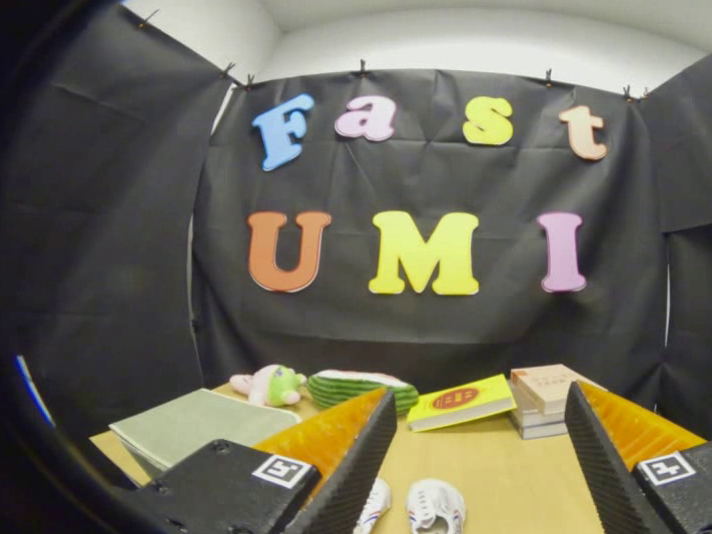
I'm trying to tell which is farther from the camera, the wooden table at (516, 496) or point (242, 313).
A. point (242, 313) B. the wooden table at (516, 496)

A. point (242, 313)

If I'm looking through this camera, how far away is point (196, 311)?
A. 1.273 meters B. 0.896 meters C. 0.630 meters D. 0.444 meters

A. 1.273 meters

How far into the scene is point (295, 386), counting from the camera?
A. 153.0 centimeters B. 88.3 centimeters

B. 88.3 centimeters

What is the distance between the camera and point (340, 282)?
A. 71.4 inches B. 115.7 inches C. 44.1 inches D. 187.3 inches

C. 44.1 inches

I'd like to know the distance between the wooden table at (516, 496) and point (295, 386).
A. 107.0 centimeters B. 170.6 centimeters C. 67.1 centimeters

C. 67.1 centimeters

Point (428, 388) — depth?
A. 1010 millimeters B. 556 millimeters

A. 1010 millimeters

